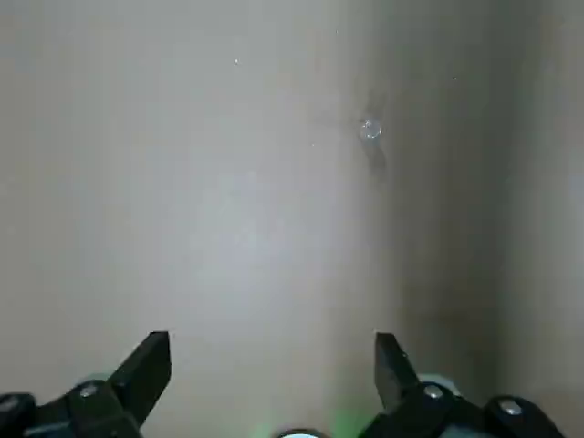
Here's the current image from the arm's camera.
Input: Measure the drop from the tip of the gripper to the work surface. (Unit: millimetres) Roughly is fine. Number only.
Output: 441
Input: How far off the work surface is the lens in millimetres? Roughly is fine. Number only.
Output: 580
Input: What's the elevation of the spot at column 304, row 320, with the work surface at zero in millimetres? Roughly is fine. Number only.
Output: 0
